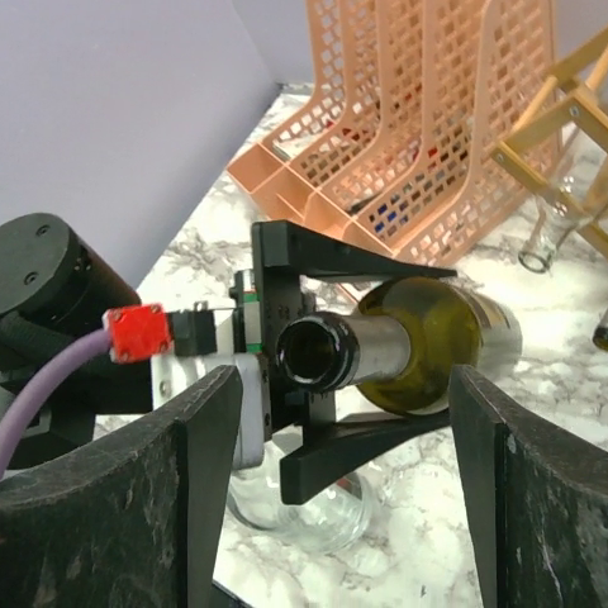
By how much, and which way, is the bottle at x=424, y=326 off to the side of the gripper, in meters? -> right 0.033 meters
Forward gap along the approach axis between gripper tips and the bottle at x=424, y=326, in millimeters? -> roughly 82 millimeters
